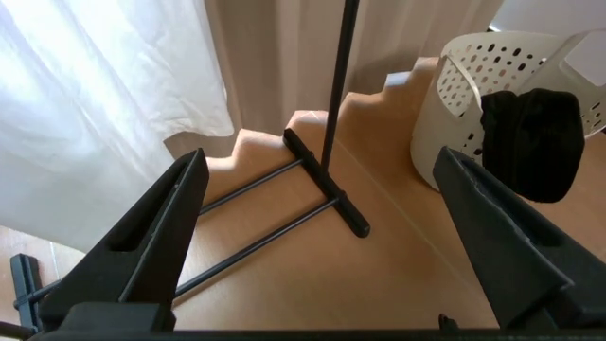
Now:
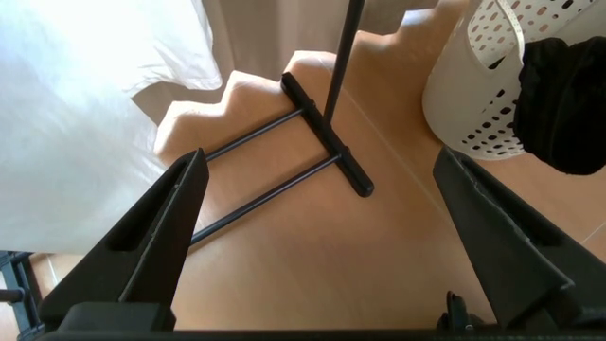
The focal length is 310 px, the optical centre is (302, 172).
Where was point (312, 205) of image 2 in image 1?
[313, 245]
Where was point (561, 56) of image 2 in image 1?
[511, 104]
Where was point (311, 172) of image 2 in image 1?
[311, 215]
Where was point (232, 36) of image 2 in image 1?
[241, 98]
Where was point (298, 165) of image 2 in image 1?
[299, 209]
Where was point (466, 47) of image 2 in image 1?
[438, 101]
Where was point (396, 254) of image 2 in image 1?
[394, 291]
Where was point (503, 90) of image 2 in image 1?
[472, 134]
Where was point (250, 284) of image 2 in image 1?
[254, 322]
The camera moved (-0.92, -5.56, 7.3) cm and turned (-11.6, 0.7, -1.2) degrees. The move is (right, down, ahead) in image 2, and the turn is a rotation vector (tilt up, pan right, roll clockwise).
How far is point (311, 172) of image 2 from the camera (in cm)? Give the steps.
Match in image 1: (311, 215)
Lens distortion: small
With the camera's turn undone = (311, 215) rotated by (11.6, -0.7, 1.2) degrees = (307, 152)
Parallax in y = 152 − 172 = -20 px
Pixels from centre = 152 − 172 = -20 px
Depth = (focal length × move down − pixels from centre × move ahead) / parallax = (310 × (-5.56) − (-20) × 7.3) / (-20) = (-1723.6 − (-146)) / (-20) = -1577.6 / (-20) = 78.9 cm
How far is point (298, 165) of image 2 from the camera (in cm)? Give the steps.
Match in image 1: (299, 209)
Lens distortion: small
With the camera's turn undone = (299, 209) rotated by (11.6, -0.7, 1.2) degrees = (295, 146)
Parallax in y = 146 − 165 = -19 px
Pixels from centre = 146 − 172 = -26 px
Depth = (focal length × move down − pixels from centre × move ahead) / parallax = (310 × (-5.56) − (-26) × 7.3) / (-19) = (-1723.6 − (-189.8)) / (-19) = -1533.8 / (-19) = 80.7 cm
